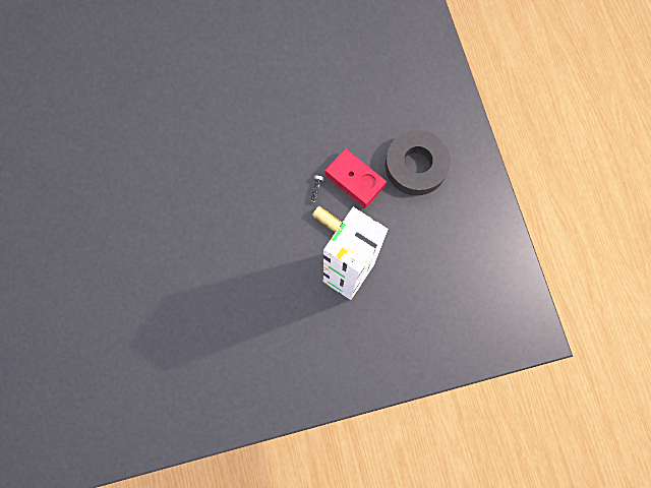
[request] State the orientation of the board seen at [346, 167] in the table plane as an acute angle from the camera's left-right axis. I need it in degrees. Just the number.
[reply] 41
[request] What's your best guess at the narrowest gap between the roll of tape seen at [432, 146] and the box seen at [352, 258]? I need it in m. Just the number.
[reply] 0.089
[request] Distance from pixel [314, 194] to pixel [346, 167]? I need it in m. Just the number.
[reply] 0.046
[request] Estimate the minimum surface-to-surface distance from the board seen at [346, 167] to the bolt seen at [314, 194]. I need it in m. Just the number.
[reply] 0.005
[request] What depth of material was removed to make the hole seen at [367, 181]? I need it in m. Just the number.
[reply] 0.003
